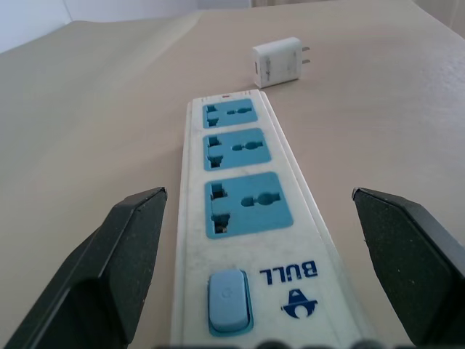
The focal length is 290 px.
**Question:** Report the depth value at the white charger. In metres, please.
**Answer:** 0.258

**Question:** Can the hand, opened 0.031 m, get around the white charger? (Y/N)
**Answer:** N.

